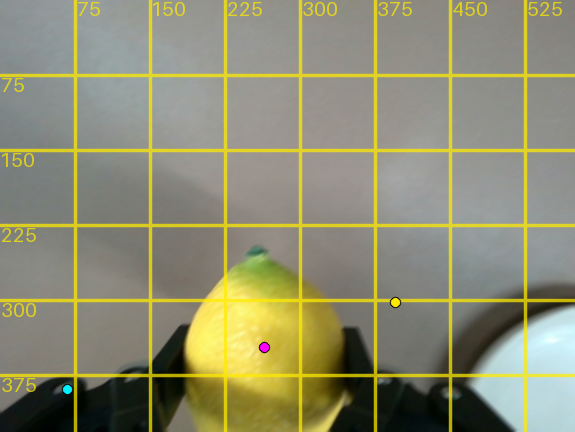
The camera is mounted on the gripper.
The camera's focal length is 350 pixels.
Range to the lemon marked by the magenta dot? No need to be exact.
0.12 m

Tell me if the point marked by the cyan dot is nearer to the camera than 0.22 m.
yes

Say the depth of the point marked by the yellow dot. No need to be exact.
0.27 m

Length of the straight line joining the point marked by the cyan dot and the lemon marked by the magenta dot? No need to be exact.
0.06 m

